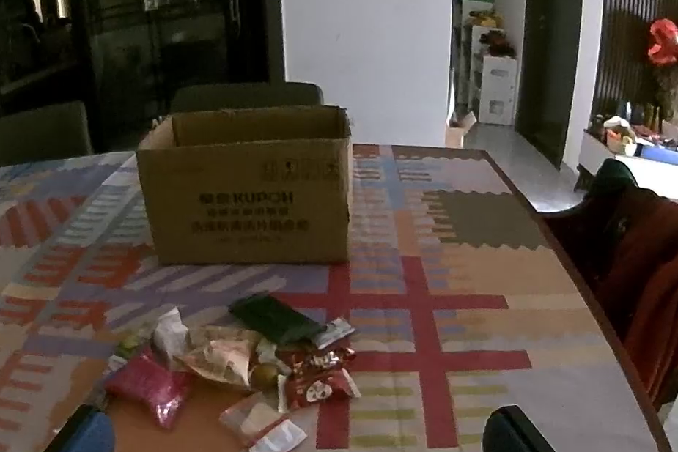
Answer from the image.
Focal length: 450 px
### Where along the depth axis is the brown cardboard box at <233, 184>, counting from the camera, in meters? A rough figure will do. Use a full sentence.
Looking through the camera, the brown cardboard box at <233, 184> is about 0.47 meters away.

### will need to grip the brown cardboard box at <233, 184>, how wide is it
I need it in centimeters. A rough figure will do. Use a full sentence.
To fit around the brown cardboard box at <233, 184>, the fingers should spread 23 centimeters.

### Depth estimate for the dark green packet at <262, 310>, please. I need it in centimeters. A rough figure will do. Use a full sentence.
The dark green packet at <262, 310> lies at roughly 44 centimeters from the camera.

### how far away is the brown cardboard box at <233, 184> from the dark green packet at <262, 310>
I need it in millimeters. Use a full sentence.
From the dark green packet at <262, 310> to the brown cardboard box at <233, 184> it is 137 millimeters.

